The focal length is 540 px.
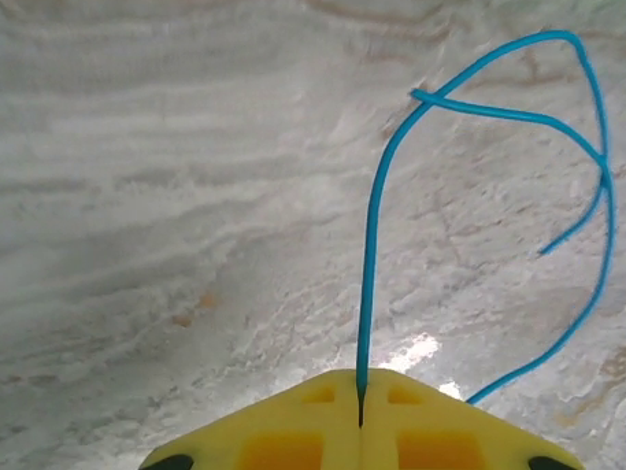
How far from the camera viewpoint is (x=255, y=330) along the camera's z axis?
14.0cm

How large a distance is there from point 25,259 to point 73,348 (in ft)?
0.07

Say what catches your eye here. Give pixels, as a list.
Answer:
- blue cable (371, 226)

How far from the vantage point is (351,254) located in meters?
0.15

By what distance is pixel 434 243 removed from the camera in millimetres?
159

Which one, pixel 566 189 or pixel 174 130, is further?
pixel 566 189

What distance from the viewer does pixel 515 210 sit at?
0.17 meters

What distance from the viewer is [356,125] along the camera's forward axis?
0.490ft

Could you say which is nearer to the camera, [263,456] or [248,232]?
[263,456]

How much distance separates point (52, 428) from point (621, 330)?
17.8cm

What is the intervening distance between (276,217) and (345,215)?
2.0 cm

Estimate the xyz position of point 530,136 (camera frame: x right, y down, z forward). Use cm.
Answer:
(7.2, -3.3, 17.2)

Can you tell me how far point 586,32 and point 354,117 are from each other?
100mm

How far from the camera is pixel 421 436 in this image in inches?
2.84

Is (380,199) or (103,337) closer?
(103,337)

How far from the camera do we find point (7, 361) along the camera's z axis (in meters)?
0.12

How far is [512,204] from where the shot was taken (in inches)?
6.65

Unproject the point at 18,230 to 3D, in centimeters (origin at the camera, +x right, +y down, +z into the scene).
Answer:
(-6.4, -0.1, 12.1)
